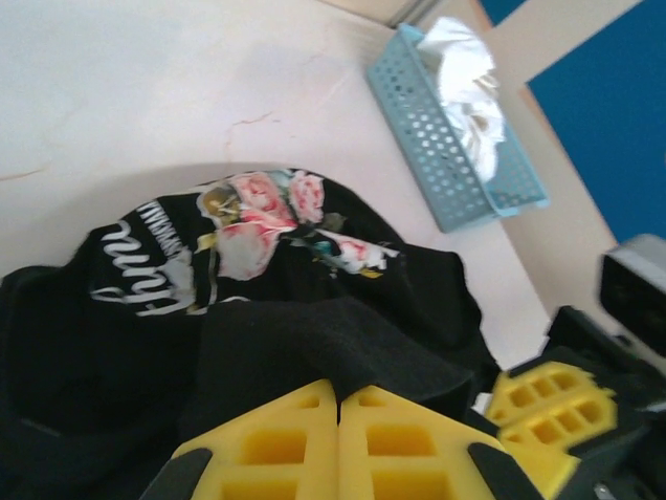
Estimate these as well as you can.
Q: Looking at this photo, what's the depth of the spot at pixel 611,77? Measure in cm.
A: 60.1 centimeters
Q: Looking at this photo, what's the depth of the spot at pixel 304,210? Measure in cm.
A: 36.9 centimeters
Q: Looking at this photo, what's the depth of the spot at pixel 371,265? Measure in cm.
A: 30.0 centimeters
Q: Looking at this photo, what's the depth of the spot at pixel 128,464? Measure in cm.
A: 21.0 centimeters
Q: Looking at this photo, what's the depth of the spot at pixel 614,63? Measure in cm.
A: 59.6 centimeters
Q: Looking at this photo, what's the depth of the spot at pixel 61,316? Measure in cm.
A: 20.9 centimeters
Q: How far does the spot at pixel 558,164 lie from the point of view of this shot? Measure in cm.
A: 66.6 centimeters
